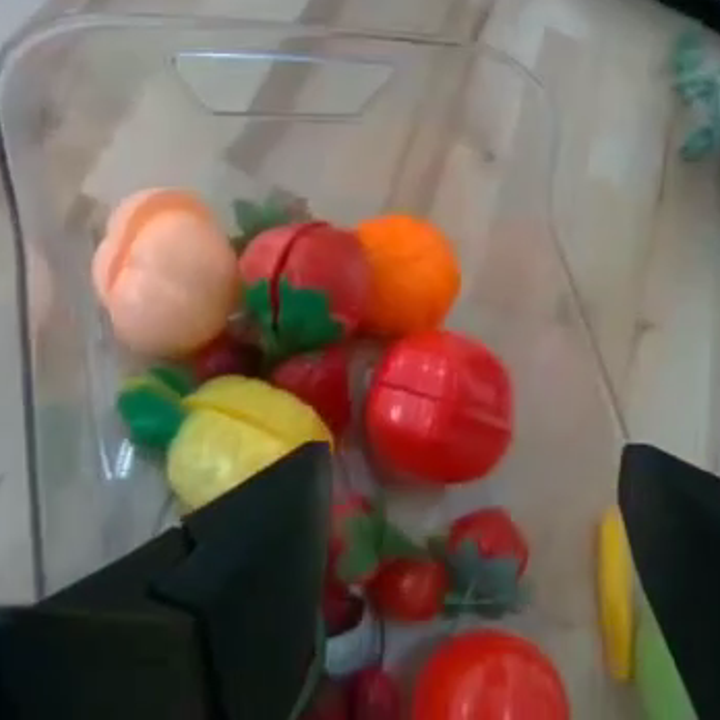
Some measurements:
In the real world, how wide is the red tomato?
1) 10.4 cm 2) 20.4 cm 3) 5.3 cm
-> 3) 5.3 cm
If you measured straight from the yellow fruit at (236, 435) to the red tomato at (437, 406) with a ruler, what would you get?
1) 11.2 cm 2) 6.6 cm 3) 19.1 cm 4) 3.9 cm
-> 2) 6.6 cm
